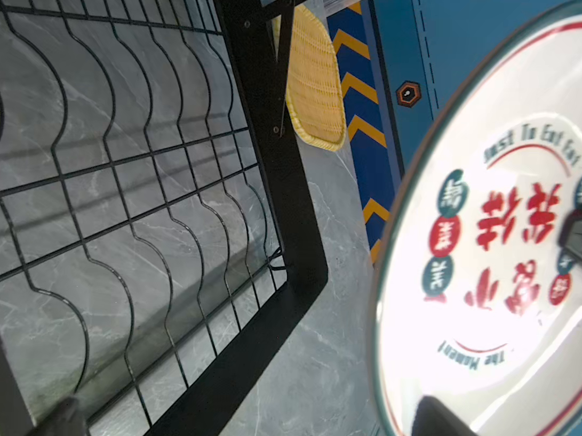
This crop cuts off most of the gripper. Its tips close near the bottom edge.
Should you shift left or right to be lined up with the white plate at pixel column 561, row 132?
right

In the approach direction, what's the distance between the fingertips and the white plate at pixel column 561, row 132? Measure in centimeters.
about 9.0 centimeters

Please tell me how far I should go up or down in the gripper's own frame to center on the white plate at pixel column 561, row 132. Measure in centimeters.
4.8 centimeters up

